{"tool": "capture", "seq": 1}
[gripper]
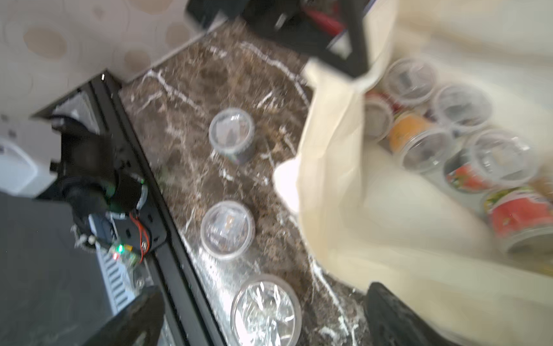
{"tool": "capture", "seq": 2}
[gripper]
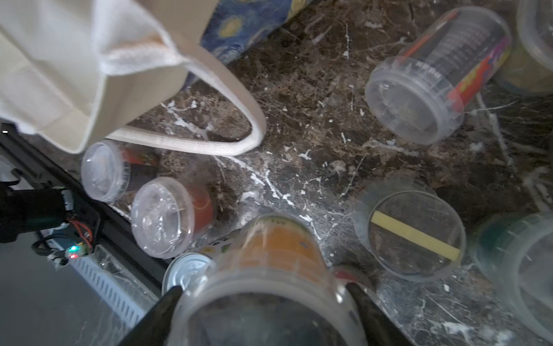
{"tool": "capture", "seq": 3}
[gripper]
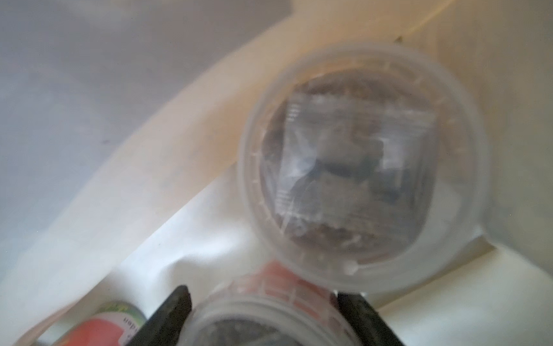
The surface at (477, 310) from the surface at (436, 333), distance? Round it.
Around 0.02 m
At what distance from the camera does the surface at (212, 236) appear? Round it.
Around 0.15 m
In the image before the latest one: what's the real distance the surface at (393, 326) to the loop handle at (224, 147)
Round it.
Around 0.23 m
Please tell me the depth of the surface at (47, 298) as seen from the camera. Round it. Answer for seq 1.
Around 0.32 m
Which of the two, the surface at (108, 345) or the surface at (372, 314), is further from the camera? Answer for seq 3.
The surface at (108, 345)
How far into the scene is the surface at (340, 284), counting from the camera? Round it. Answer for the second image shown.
Around 0.08 m
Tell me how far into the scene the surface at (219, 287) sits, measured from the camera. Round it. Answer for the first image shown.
Around 0.31 m
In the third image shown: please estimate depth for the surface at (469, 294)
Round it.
Around 0.11 m
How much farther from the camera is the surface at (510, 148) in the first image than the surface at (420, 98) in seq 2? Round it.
0.13 m
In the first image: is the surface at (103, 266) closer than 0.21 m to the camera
No
